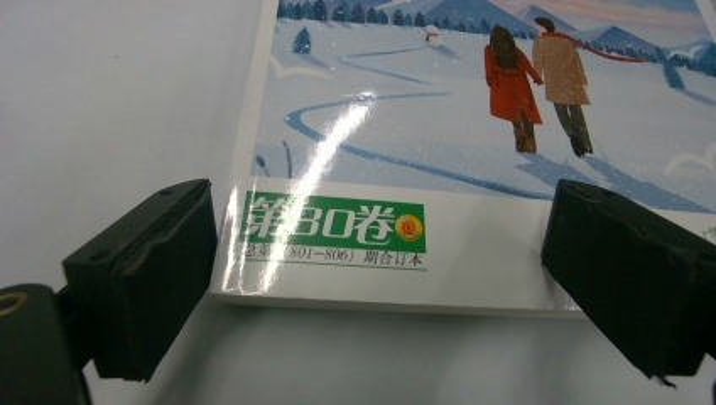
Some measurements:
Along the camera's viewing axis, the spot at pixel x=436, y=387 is 10 centimetres out.
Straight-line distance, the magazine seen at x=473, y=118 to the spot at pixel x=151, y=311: 10 centimetres.
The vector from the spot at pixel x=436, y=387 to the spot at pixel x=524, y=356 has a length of 3 centimetres.
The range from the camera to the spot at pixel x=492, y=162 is 11 centimetres.
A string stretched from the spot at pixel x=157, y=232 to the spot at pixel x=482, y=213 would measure 8 centimetres.
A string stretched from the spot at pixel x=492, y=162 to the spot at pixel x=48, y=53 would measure 15 centimetres.
